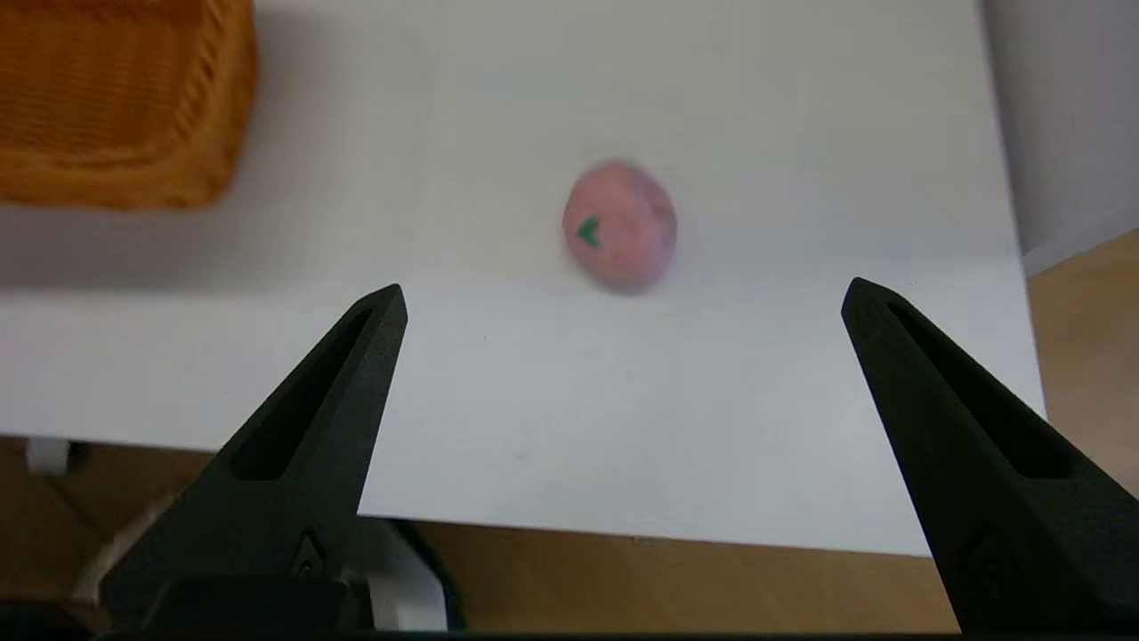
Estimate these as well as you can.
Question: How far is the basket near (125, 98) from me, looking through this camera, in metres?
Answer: It's roughly 0.386m from the lens.

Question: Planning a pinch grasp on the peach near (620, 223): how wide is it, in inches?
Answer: I'd estimate 3.1in.

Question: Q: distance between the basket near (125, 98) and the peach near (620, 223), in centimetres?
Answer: It comes to 34.8cm.

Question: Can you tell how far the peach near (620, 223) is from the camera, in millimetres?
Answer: About 333mm from the camera.

